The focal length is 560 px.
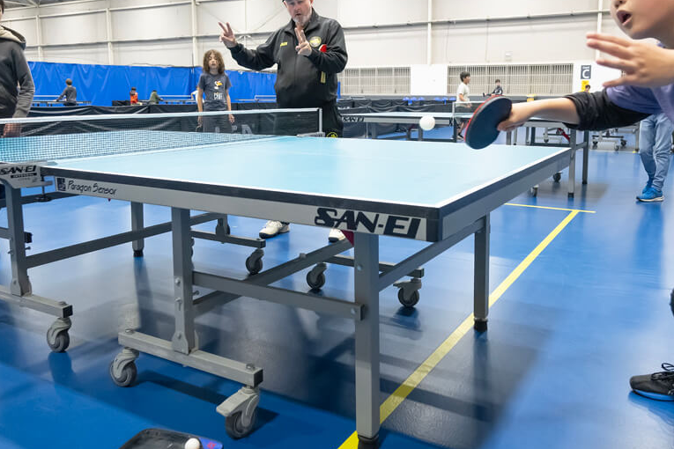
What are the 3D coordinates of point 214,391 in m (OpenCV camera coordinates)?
(-0.50, 0.68, 2.41)

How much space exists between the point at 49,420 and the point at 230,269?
189 cm

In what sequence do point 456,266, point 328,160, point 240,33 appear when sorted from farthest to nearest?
1. point 240,33
2. point 456,266
3. point 328,160

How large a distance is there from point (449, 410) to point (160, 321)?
1.68 metres

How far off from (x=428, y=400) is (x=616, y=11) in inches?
62.4

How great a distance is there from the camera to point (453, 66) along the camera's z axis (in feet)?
66.1

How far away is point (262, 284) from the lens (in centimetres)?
240

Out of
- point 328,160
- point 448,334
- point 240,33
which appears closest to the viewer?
point 328,160

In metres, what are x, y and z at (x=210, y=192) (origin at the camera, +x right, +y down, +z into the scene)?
(-0.38, -0.10, 1.73)

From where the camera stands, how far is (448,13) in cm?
2011

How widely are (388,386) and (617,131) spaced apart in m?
13.7

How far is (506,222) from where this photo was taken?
17.3ft

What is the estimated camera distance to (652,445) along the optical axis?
1.98 m

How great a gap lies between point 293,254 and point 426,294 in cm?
122

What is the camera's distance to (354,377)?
2.52 meters

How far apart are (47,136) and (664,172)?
6125 mm

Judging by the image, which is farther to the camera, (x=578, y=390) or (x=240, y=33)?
(x=240, y=33)

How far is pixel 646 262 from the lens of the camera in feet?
13.0

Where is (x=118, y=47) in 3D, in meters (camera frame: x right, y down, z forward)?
(-10.95, -8.93, 28.24)

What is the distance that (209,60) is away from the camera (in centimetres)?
747

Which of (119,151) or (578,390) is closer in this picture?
(578,390)

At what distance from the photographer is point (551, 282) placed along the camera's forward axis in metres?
3.61

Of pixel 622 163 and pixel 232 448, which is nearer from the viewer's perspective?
pixel 232 448
